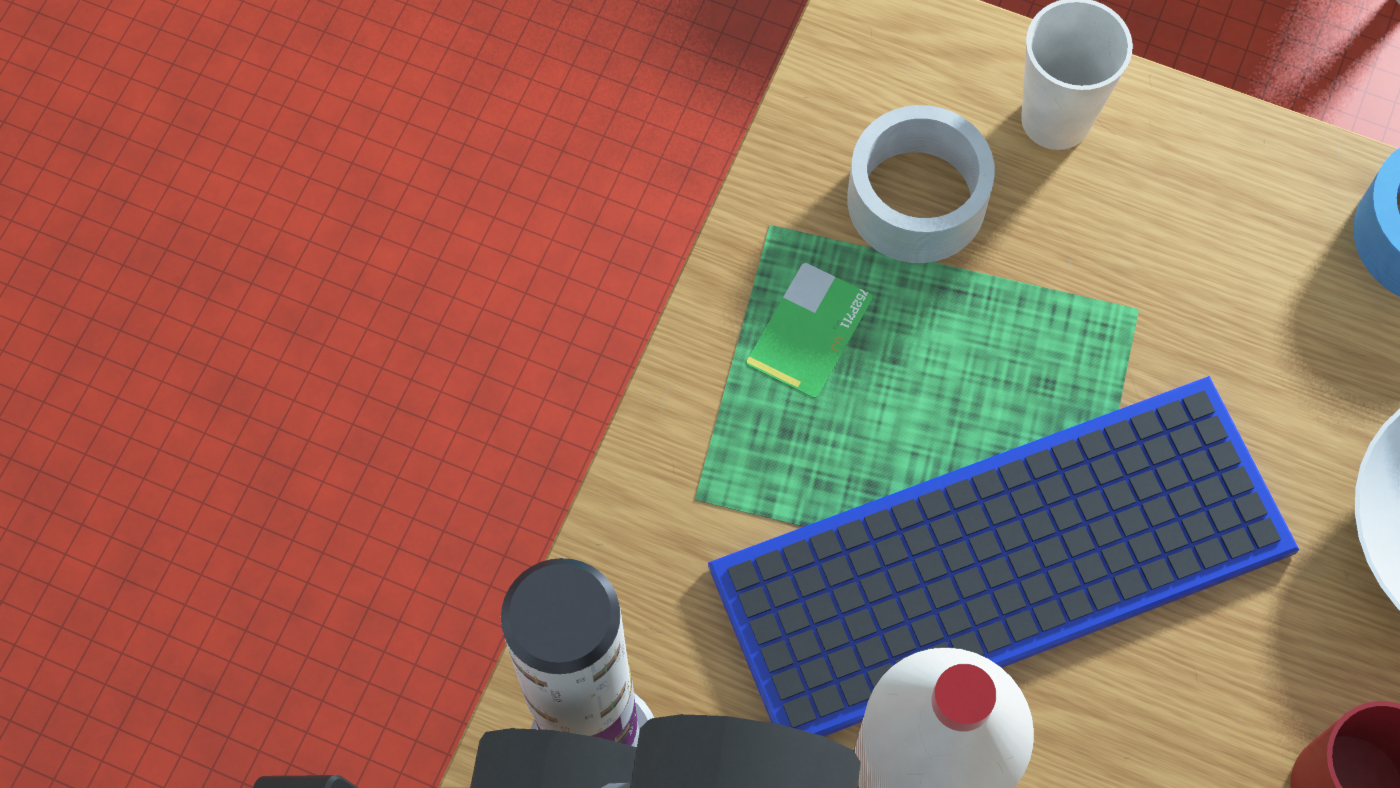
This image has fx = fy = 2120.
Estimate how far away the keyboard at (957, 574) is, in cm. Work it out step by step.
Actual size ~ 35.7 cm
Edge pixels: (745, 657), (1252, 461)
Apparent size = sqrt((1252 - 745)**2 + (657 - 461)**2) = 544 px
Depth = focal length * actual size / apparent size = 2120 * 35.7 / 544 = 139.1 cm
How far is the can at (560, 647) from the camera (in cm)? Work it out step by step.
Actual size ~ 5.0 cm
Edge pixels: (511, 655), (624, 639)
Apparent size = sqrt((624 - 511)**2 + (655 - 639)**2) = 114 px
Depth = focal length * actual size / apparent size = 2120 * 5.0 / 114 = 93.0 cm
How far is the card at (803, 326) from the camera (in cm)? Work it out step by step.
Actual size ~ 5.3 cm
Edge pixels: (776, 311), (843, 348)
Apparent size = sqrt((843 - 776)**2 + (348 - 311)**2) = 77 px
Depth = focal length * actual size / apparent size = 2120 * 5.3 / 77 = 145.9 cm
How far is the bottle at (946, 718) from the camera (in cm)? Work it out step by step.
Actual size ~ 8.6 cm
Edge pixels: (863, 718), (1031, 718)
Apparent size = 1031 - 863 = 168 px
Depth = focal length * actual size / apparent size = 2120 * 8.6 / 168 = 108.5 cm
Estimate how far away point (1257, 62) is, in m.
2.21
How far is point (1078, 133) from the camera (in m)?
1.46
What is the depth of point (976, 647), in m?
1.33
